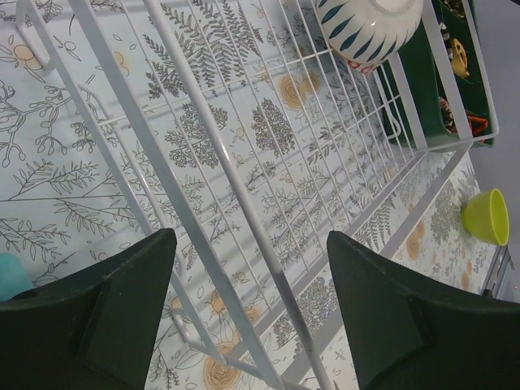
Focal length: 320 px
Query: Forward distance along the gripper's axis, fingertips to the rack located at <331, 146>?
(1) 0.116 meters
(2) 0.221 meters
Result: (2)
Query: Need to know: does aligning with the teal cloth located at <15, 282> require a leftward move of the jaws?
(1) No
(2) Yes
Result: (2)
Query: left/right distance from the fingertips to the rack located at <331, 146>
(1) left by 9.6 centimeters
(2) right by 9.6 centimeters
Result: (2)
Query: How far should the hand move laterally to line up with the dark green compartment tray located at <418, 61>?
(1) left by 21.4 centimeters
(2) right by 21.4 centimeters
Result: (2)
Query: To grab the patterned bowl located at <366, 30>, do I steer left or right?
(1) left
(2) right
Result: (2)
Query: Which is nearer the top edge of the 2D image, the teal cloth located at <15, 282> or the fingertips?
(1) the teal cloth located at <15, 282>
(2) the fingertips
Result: (2)
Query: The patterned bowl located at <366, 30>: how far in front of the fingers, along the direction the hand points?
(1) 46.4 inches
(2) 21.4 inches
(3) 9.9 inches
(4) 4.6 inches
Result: (3)
